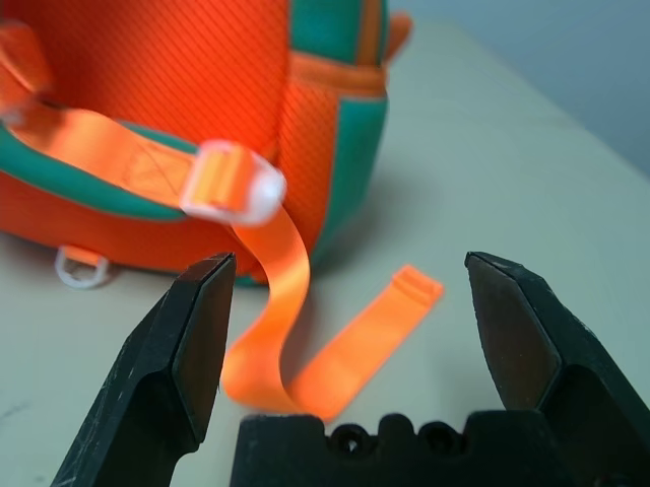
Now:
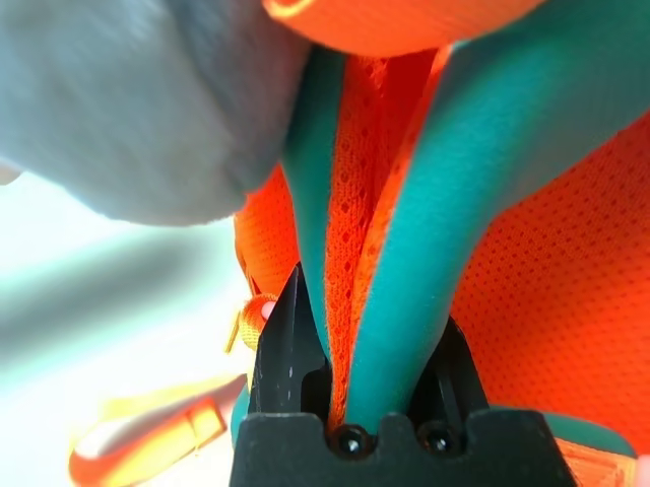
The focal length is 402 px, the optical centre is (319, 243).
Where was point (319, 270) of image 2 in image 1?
out of view
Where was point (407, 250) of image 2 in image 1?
out of view
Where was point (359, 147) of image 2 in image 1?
out of view
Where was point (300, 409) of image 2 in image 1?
on the gripper
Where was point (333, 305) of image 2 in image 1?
out of view
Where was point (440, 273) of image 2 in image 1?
out of view
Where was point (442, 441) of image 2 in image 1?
on the gripper
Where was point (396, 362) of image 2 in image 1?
out of view
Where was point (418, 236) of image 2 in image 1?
out of view
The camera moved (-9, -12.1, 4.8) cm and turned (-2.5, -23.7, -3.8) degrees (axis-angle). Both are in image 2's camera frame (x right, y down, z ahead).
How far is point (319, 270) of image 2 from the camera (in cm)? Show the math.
In image 1: out of view, so can't triangulate
Depth by eye ≈ 7.8 cm
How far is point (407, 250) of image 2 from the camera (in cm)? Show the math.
In image 1: out of view, so can't triangulate
Depth by eye ≈ 6.5 cm
